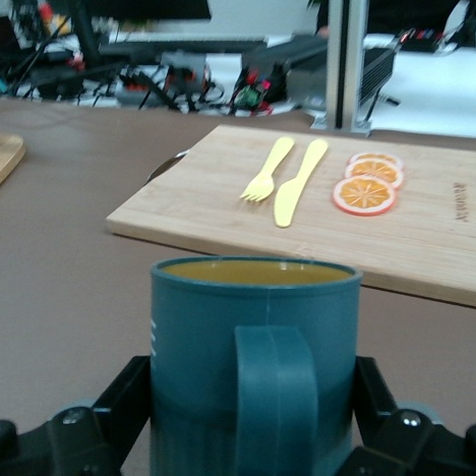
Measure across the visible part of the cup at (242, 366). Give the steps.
Real size ≈ 6.8 cm
Edge pixels: (151, 366), (354, 366)
Size in the image = 354 − 151 = 203 px
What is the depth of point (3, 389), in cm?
23.7
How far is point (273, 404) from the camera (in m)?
0.097
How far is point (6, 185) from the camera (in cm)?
45.4
